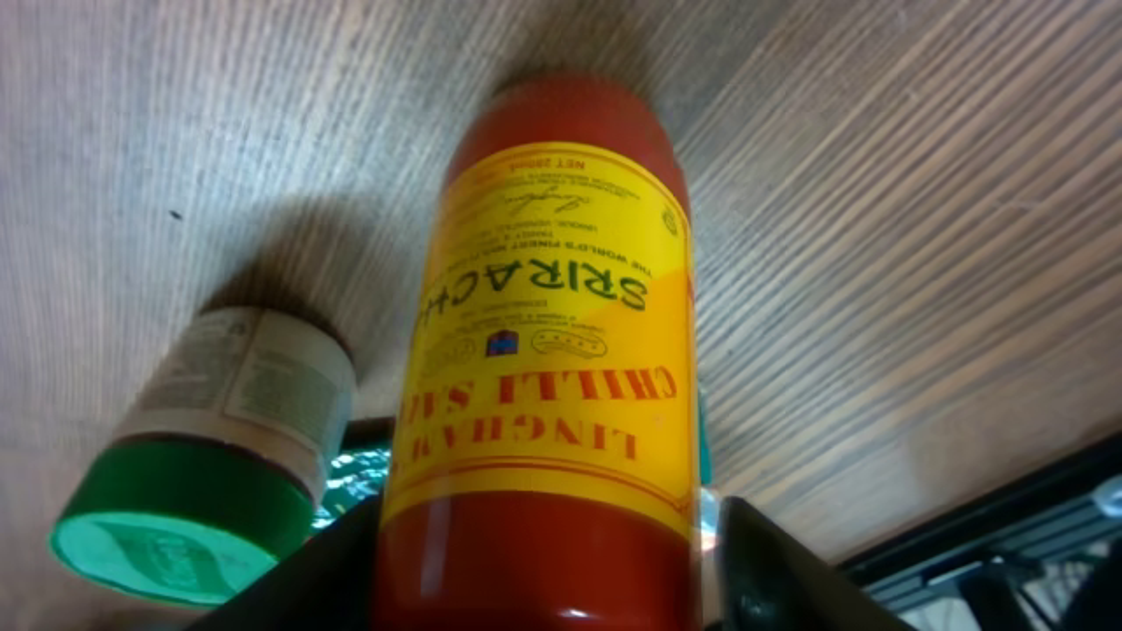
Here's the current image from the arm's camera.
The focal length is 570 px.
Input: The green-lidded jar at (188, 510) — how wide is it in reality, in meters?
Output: Probably around 0.063 m.
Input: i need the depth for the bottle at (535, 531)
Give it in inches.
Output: The bottle at (535, 531) sits about 2.8 in away.
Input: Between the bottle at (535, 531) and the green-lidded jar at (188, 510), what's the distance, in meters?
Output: Just about 0.128 m.
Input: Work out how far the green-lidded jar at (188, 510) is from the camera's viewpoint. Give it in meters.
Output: Roughly 0.151 m from the viewpoint.
